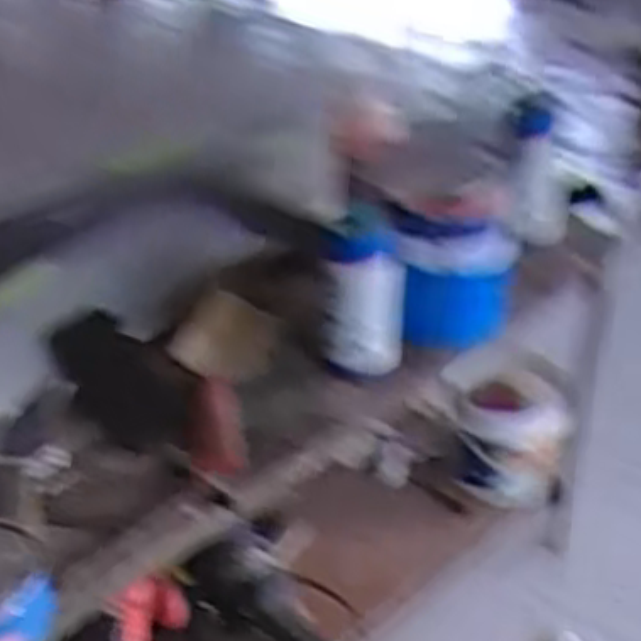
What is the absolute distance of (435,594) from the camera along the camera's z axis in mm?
1771

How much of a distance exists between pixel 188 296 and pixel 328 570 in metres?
0.506

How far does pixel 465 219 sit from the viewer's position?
1348 millimetres

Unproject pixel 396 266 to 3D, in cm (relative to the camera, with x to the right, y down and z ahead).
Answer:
(8.9, -6.2, 138.9)

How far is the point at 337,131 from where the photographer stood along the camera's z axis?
4.999ft

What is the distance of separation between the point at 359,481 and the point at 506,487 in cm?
25.1

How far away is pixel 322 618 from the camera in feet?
5.352

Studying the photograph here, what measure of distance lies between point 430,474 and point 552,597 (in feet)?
0.911

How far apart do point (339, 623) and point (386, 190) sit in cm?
62.5

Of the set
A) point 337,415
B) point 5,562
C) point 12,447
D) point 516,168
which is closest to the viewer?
point 5,562

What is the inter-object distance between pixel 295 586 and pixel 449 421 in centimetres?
36.3

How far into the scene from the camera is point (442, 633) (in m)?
1.741

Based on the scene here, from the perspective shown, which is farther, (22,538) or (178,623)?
(178,623)

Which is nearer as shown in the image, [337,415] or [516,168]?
[337,415]

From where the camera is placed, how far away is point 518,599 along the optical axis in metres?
1.808

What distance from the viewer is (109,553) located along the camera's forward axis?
46.33 inches

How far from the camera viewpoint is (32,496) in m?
1.181

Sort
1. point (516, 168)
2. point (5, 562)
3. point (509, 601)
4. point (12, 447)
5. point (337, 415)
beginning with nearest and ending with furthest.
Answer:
point (5, 562)
point (12, 447)
point (337, 415)
point (516, 168)
point (509, 601)

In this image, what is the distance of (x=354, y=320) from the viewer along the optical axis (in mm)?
1357

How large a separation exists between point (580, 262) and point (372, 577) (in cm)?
56.3

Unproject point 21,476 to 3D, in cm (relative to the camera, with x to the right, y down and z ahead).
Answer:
(-28.9, 15.0, 113.2)

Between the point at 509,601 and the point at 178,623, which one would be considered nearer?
the point at 178,623

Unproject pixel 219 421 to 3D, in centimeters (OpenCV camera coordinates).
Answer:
(-11.4, 11.4, 131.0)
